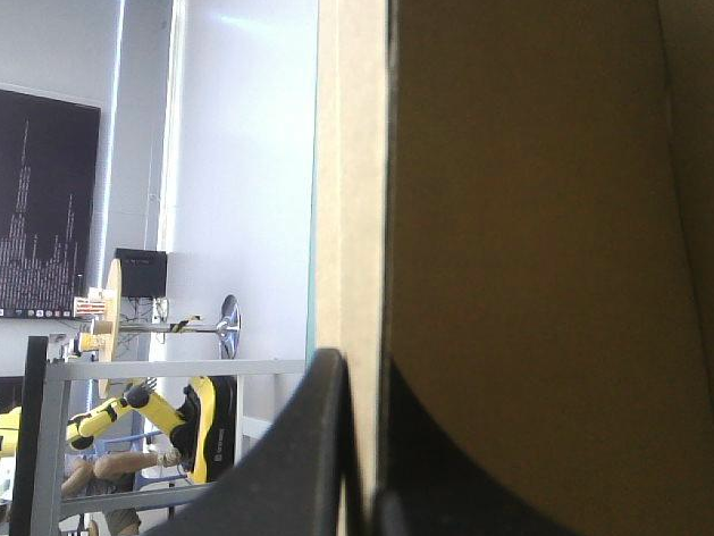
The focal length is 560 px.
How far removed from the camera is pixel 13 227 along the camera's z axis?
3650mm

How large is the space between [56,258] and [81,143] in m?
0.796

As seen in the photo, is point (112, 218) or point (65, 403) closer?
point (65, 403)

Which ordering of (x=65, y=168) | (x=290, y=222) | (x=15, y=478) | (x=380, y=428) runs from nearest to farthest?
1. (x=380, y=428)
2. (x=15, y=478)
3. (x=290, y=222)
4. (x=65, y=168)

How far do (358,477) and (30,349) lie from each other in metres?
1.495

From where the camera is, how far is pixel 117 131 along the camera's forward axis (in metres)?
3.881

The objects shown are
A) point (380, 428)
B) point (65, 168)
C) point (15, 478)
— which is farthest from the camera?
point (65, 168)

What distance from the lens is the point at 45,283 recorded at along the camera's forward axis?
12.135 feet

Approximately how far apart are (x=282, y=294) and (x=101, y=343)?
1024 millimetres

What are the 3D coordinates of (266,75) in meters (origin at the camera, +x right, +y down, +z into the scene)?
(-0.420, -0.893, 2.561)

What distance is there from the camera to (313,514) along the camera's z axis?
2.50 inches

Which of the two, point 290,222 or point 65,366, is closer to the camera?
point 65,366

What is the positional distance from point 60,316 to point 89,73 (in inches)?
66.41

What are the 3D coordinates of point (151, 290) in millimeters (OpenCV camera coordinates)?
(-1366, 146, 3748)

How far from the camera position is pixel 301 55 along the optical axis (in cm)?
223.1

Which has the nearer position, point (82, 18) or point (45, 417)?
point (45, 417)

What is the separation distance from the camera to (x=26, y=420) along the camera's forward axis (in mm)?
1343

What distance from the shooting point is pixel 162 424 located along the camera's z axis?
2623 mm

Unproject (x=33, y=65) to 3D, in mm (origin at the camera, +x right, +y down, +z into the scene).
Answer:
(-2186, -1373, 3752)

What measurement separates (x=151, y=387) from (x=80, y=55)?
2589 millimetres

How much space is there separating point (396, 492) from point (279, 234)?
7.414ft

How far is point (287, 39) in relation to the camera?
2.362m

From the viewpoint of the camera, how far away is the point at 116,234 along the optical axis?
3.823 meters
